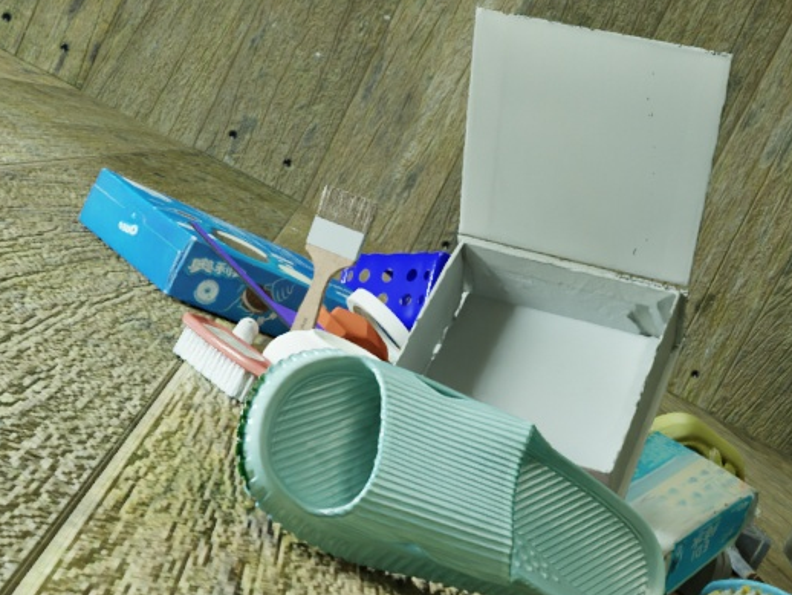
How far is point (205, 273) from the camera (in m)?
1.22
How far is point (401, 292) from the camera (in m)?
1.32
